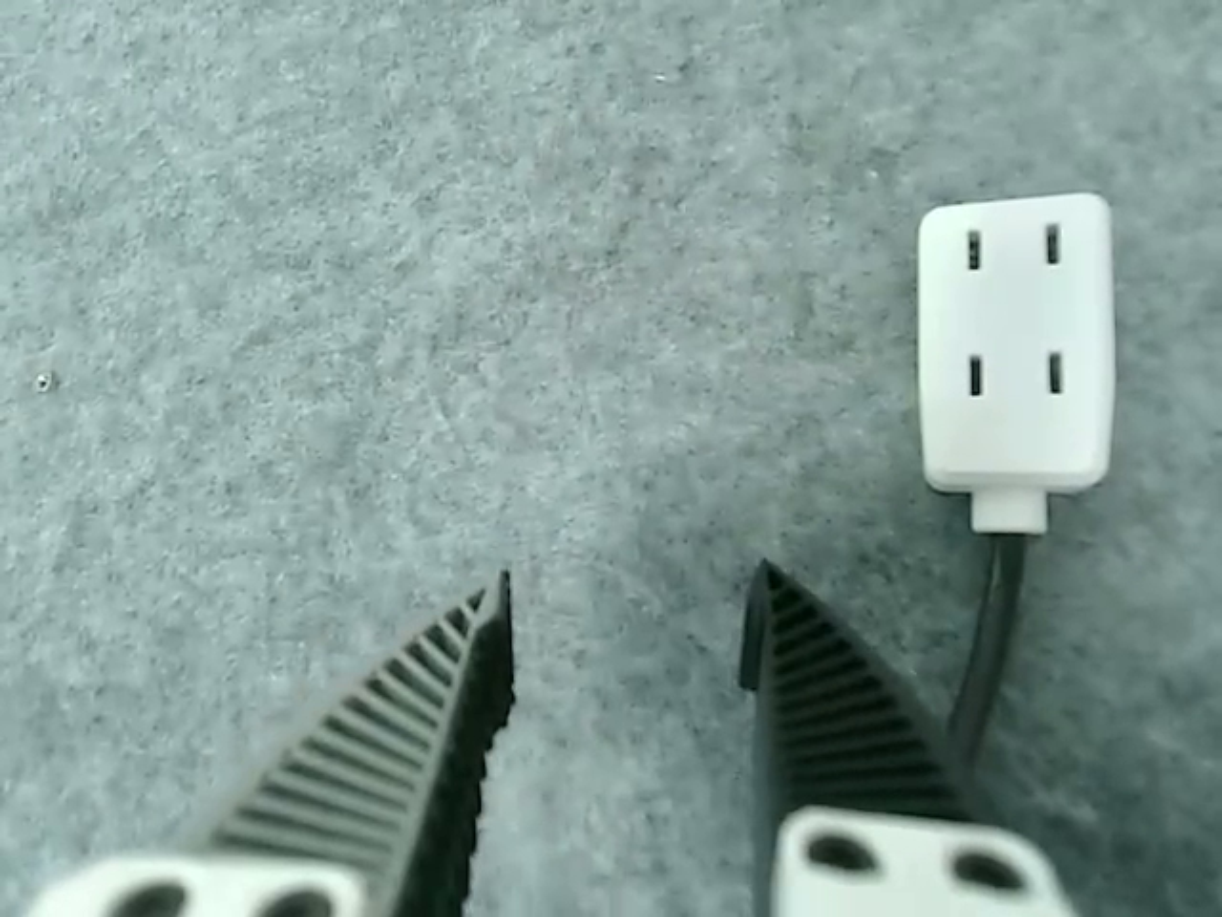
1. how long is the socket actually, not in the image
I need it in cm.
5.6
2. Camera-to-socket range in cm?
14.3
